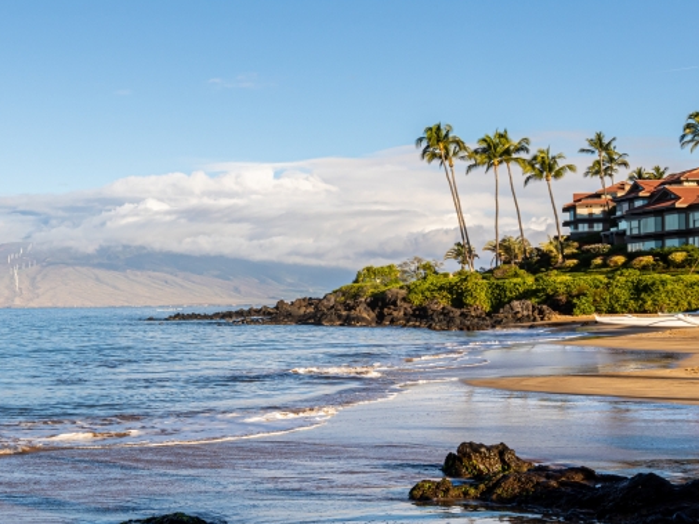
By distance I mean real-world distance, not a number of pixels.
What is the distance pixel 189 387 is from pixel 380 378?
6.71 meters

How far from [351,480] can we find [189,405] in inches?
496

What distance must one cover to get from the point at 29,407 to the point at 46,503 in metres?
13.7

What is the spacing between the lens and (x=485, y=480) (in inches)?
425

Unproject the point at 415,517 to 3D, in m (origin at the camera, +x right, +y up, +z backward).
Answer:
(0.69, -2.69, -9.45)

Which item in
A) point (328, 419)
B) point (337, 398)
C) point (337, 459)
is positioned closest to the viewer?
point (337, 459)

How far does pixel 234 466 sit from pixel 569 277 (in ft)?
228

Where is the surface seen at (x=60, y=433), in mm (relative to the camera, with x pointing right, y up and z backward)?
(-6123, -3631, -18563)

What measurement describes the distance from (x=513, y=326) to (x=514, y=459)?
61.8 meters

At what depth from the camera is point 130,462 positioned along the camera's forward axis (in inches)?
564

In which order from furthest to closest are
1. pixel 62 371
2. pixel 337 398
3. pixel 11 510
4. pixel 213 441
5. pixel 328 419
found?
1. pixel 62 371
2. pixel 337 398
3. pixel 328 419
4. pixel 213 441
5. pixel 11 510

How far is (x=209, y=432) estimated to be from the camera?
18337 millimetres

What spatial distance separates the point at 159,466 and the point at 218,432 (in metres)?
4.46

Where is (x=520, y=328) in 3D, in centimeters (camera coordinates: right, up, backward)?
(1323, -521, -7085)

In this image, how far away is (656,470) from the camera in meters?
12.3

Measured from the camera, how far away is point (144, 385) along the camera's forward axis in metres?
30.7

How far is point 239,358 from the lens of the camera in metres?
44.6

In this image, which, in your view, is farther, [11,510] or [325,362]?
[325,362]

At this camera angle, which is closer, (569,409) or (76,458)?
(76,458)

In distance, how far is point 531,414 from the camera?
19.8 meters

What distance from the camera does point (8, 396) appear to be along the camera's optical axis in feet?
88.6

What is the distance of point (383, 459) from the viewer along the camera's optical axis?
13.9m
